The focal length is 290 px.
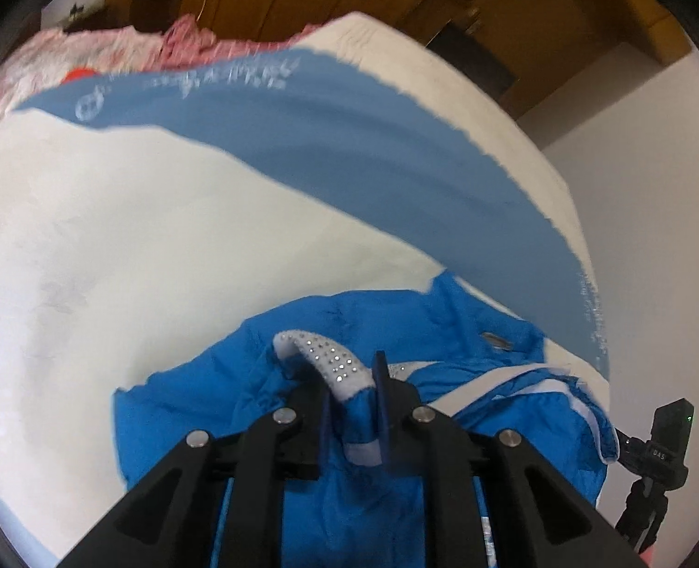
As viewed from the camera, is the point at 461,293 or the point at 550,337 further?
the point at 550,337

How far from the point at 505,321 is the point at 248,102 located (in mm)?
342

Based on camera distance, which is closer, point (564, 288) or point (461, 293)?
point (461, 293)

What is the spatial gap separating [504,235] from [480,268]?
10.8cm

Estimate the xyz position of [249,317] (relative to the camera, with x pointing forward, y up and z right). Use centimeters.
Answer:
(16.3, -2.0, -6.1)

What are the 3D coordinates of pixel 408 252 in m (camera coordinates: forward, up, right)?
(0.243, 0.028, 0.052)

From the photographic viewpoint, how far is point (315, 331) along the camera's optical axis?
0.545 ft

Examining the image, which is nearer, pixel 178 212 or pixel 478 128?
pixel 178 212

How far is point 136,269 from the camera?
0.138 meters

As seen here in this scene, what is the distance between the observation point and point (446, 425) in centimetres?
6.9

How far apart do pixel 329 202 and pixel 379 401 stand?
172 mm

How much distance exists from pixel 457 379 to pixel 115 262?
0.756 feet

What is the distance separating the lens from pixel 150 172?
0.159 m

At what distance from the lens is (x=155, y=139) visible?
0.167 metres

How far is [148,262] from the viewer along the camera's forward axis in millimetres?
143

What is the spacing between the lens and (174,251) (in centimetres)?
15.3

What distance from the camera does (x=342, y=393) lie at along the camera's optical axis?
91 millimetres

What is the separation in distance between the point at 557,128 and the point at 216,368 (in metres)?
2.347

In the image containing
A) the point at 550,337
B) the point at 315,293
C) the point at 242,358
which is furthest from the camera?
the point at 550,337

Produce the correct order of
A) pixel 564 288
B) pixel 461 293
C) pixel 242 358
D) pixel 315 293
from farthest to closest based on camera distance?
1. pixel 564 288
2. pixel 461 293
3. pixel 315 293
4. pixel 242 358

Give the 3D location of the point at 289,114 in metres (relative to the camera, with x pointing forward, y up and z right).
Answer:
(0.238, 0.167, -0.059)

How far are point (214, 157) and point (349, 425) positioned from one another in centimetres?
20.6

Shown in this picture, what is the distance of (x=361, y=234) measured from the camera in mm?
224
